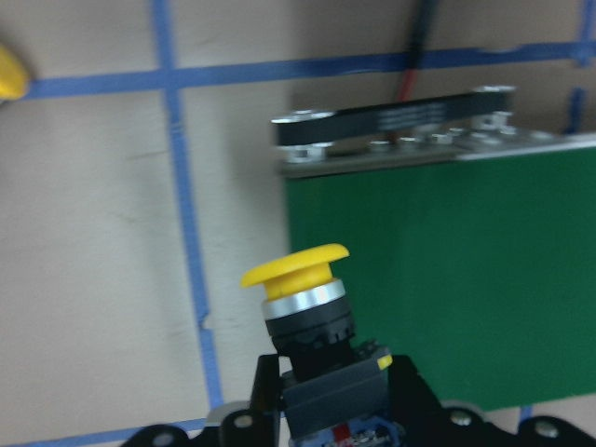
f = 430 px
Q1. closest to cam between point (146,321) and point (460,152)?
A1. point (460,152)

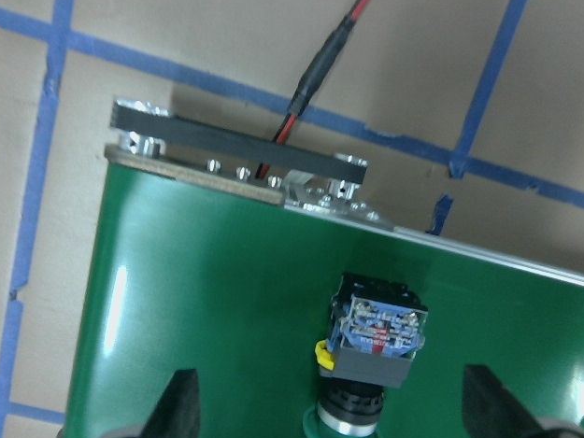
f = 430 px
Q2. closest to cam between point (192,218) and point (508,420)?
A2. point (508,420)

